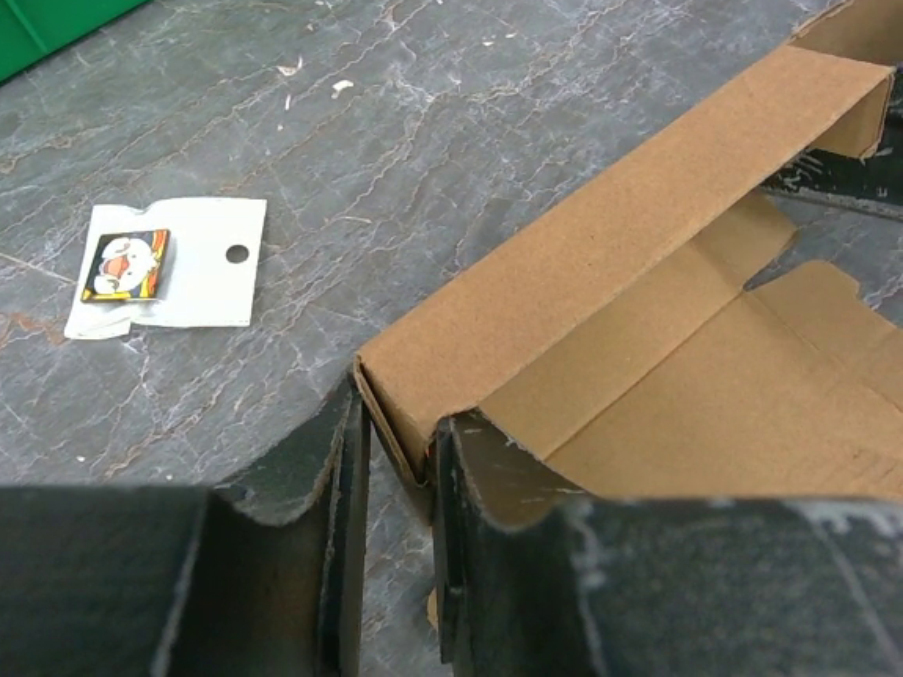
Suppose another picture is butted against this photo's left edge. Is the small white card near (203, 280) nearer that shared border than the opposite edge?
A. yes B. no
A.

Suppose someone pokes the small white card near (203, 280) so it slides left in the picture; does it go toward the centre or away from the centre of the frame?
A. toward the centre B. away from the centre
B.

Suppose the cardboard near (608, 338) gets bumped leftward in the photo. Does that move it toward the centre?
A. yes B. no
A.

